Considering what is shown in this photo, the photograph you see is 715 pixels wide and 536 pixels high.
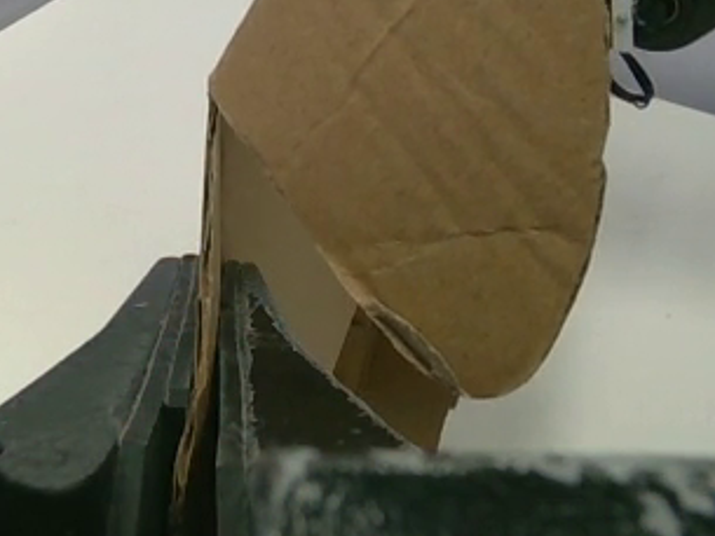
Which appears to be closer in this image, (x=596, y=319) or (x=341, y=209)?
(x=341, y=209)

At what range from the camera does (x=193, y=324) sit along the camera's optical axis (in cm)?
11.4

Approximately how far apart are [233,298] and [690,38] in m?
0.427

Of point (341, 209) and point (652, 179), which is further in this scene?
point (652, 179)

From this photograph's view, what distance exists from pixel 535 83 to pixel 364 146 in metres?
0.019

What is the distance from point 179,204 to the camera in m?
0.644

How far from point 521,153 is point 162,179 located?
1.939 ft

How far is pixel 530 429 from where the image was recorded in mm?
541

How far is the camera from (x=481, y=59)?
0.308ft

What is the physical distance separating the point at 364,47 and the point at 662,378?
52.5 cm

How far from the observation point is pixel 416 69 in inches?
3.78

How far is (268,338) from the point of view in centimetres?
10.6

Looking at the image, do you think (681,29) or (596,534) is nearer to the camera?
(596,534)

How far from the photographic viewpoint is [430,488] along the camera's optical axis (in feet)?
0.114

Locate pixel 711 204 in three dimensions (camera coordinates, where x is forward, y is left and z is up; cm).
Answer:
(72.2, -26.4, 4.9)

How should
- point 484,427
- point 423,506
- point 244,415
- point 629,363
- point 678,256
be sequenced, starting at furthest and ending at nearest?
point 678,256 → point 629,363 → point 484,427 → point 244,415 → point 423,506

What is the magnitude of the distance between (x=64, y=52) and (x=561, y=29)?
2.487 ft

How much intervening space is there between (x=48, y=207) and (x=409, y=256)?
1.869 ft

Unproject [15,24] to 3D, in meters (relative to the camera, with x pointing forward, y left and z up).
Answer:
(0.808, 0.318, 0.226)

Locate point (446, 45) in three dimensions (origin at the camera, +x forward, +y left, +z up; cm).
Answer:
(9.4, -0.9, 2.3)

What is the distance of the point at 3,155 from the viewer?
2.168ft

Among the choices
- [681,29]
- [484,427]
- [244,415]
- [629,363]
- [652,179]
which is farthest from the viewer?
[652,179]

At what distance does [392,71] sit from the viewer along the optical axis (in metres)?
0.097
